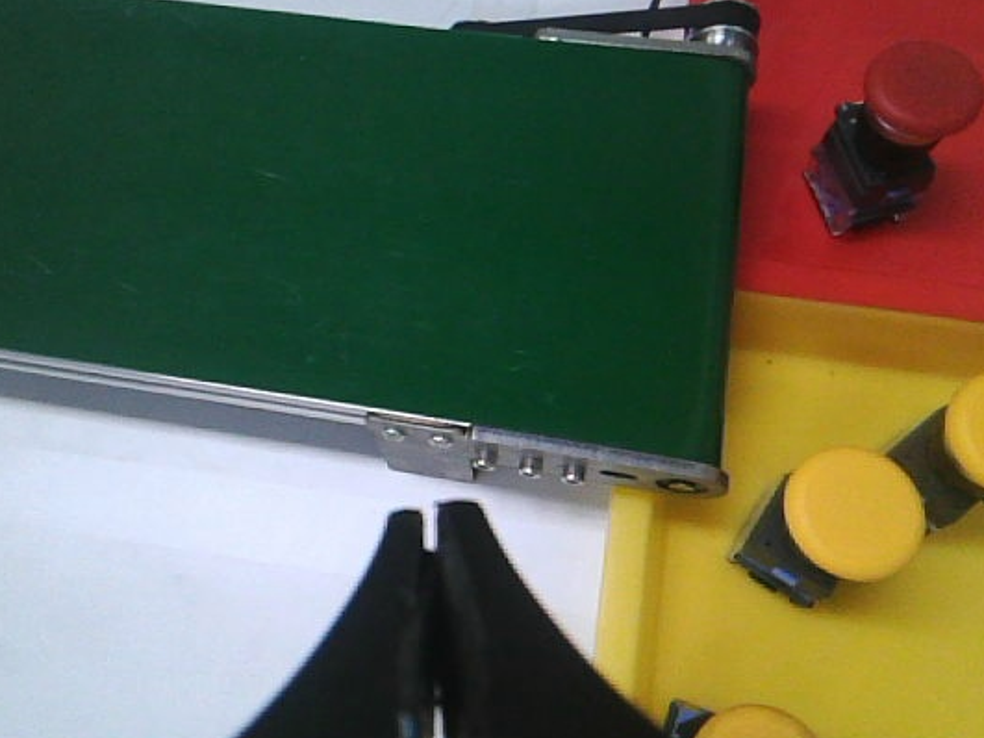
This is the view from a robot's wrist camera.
Prompt: To increase the distance from the red button at x=925, y=91, which vertical direction in the image should the gripper take?
Options: down | up
Response: down

Prompt: to avoid bumping into the red button at x=925, y=91, should the gripper go left or right?
Options: right | left
Response: left

Prompt: Image question: is the yellow tray at x=905, y=666 up or down from the yellow button at x=851, y=503?
Options: down | up
Response: down

Prompt: Is the robot's gripper left of the yellow button at x=851, y=503 in this frame?
Options: No | Yes
Response: Yes

Prompt: answer left or right: which way must the yellow tray at x=905, y=666 move to be horizontally centred in the image?
Options: left | right
Response: left

